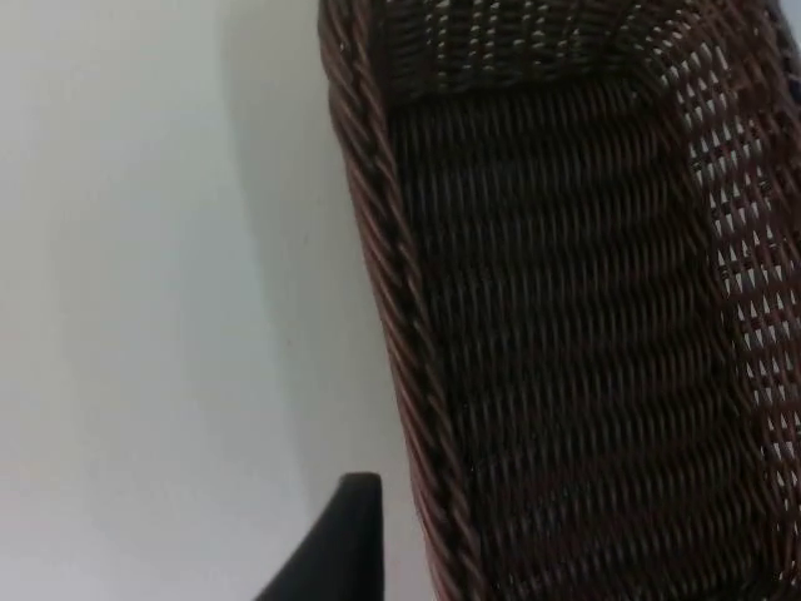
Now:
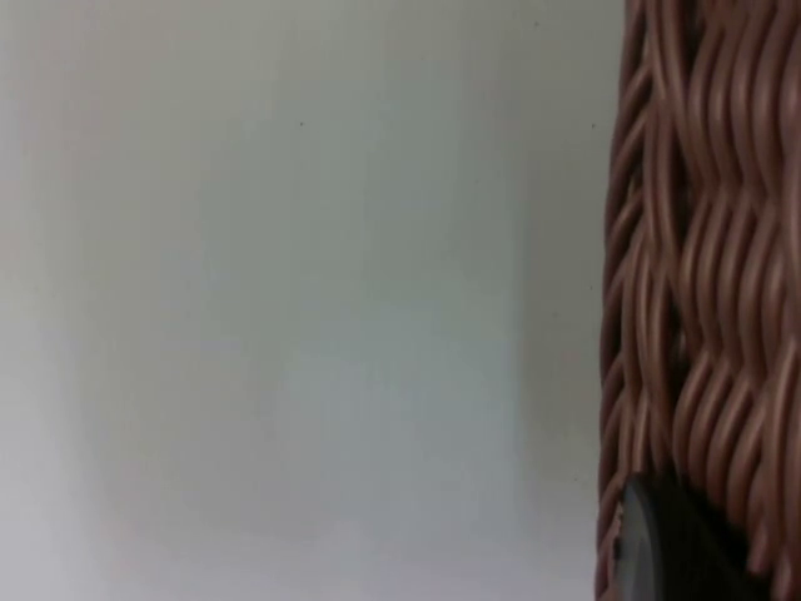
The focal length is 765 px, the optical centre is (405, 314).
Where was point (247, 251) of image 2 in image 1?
[255, 442]
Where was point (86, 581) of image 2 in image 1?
out of view
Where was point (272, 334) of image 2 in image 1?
[285, 509]
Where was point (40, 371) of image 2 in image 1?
[99, 570]
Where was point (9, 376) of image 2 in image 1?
[75, 577]
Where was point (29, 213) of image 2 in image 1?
[81, 443]
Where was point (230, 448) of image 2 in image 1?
out of view
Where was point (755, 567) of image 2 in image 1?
moved
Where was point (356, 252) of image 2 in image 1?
[347, 427]
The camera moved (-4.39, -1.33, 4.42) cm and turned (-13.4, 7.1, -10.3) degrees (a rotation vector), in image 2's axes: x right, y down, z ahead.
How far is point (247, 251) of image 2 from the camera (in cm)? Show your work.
In image 1: (255, 442)
Lens distortion: small
Corrected for the turn = (255, 442) rotated by (13.4, -7.1, 10.3) degrees = (150, 225)
Shift in x = 150 − 247 = -97 px
Pixels from centre = 150 − 405 = -255 px
Depth = (focal length × move right − pixels from centre × move ahead) ÷ shift = (765 × (-4.39) − (-255) × 4.42) ÷ (-97) = (-3358.35 − (-1127.1)) ÷ (-97) = -2231.25 ÷ (-97) = 23.0 cm
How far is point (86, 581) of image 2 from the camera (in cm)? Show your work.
In image 1: out of view, so can't triangulate
Depth ≈ 22.8 cm
